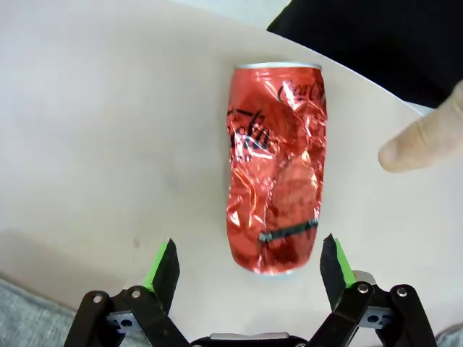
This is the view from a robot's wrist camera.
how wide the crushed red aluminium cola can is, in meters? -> About 0.054 m across.
